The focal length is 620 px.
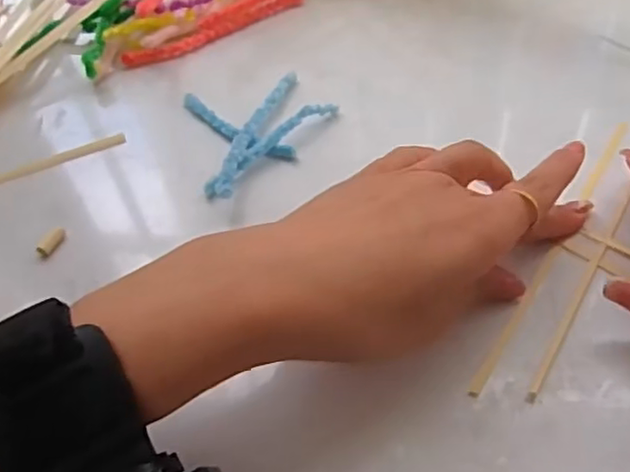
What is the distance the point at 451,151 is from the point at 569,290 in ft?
0.246

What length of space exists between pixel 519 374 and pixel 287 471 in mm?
92

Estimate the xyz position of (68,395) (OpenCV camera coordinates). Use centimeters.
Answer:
(-6.3, 4.1, 16.2)

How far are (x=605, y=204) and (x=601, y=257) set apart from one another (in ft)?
0.102

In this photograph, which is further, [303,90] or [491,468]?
[303,90]

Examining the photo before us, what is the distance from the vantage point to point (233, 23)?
399mm

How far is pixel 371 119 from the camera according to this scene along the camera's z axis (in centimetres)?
33.4

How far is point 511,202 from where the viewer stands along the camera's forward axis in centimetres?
22.2

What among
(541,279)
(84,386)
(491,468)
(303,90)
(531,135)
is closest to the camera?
(84,386)

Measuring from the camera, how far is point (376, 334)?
0.646 ft

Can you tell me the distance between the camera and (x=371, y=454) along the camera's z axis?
21.8 cm

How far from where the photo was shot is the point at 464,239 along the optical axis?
8.06 inches

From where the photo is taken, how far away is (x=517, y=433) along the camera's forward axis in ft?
0.705

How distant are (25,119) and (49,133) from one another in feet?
0.048

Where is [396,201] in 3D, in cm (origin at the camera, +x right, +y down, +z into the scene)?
(2.8, -1.2, 21.3)

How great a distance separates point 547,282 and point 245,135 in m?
0.162

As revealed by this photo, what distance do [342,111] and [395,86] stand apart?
0.035m

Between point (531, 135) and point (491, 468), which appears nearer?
point (491, 468)

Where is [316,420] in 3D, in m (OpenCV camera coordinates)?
(0.001, 0.067, 0.226)

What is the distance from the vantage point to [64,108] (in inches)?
15.01

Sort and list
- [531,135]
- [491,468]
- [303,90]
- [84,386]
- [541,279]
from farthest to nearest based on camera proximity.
[303,90] → [531,135] → [541,279] → [491,468] → [84,386]

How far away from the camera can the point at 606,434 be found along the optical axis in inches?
8.37

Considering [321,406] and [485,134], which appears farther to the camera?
[485,134]
